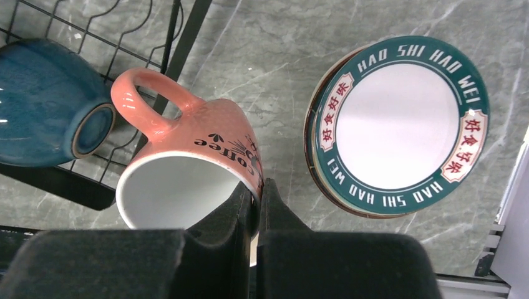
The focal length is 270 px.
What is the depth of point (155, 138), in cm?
12.2
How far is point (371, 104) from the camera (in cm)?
30.8
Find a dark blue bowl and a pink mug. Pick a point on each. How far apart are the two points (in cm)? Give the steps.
Dark blue bowl: at (57, 111), depth ~ 22.2 cm
Pink mug: at (199, 157), depth ~ 11.2 cm
Difference in the image plane ~ 15.0 cm
Depth difference = 22.2 - 11.2 = 11.0 cm
Distance = sqrt(difference in the image plane**2 + depth difference**2) = sqrt(15.0**2 + 11.0**2) = 18.6 cm
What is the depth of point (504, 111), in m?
0.36
